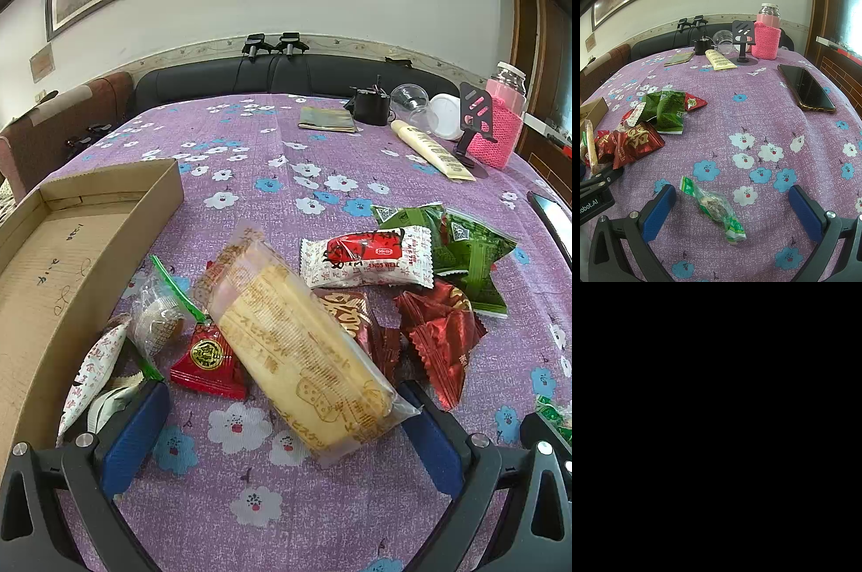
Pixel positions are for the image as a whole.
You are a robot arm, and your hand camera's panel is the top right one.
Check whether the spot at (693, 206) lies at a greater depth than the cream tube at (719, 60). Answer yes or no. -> No.
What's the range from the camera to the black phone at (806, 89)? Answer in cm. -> It's 18.8 centimetres away.
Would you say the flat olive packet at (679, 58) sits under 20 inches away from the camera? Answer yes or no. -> Yes.
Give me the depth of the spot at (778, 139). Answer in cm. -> I'd estimate 13.9 centimetres.
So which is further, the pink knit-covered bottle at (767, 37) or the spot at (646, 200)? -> the pink knit-covered bottle at (767, 37)
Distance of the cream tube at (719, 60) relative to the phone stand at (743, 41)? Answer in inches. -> Somewhere around 3.3 inches.
